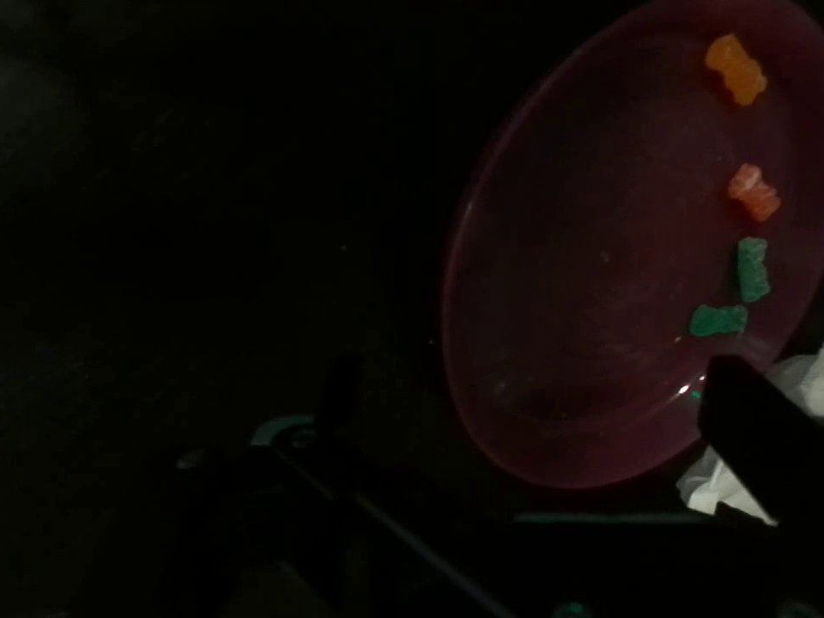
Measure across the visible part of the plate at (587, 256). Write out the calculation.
True span ≈ 17.9 cm
Opposite edges: (470, 436), (822, 32)
Apparent span = √((822 - 470)² + (436 - 32)²) = 536 px
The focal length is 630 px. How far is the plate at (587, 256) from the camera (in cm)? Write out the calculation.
Depth = focal length × true span / apparent span = 630 × 17.9 / 536 = 21.0 cm
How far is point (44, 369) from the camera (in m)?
0.162
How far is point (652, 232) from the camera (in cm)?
23.9
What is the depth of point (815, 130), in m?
0.240
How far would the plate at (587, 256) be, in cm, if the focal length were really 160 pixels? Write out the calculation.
Depth = focal length × true span / apparent span = 160 × 17.9 / 536 = 5.3 cm
